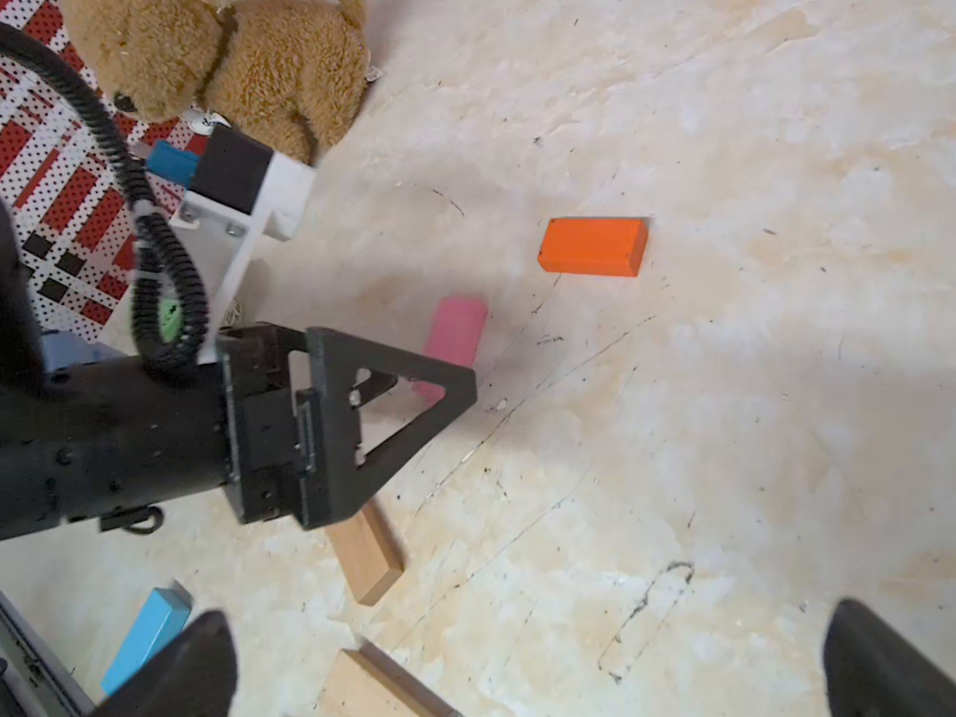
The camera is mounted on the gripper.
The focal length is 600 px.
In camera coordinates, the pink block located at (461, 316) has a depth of 0.390m.
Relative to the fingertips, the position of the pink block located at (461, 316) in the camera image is higher.
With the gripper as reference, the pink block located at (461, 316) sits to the left.
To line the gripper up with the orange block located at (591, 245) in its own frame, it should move 0.041m right and 0.037m down.
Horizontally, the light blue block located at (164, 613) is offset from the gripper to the left.
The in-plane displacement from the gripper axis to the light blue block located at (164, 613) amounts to 0.224m left and 0.240m down.
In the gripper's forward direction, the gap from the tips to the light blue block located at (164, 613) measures 0.193m.
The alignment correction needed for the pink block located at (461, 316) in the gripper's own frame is 0.039m left and 0.090m down.
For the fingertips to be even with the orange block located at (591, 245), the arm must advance 0.265m.
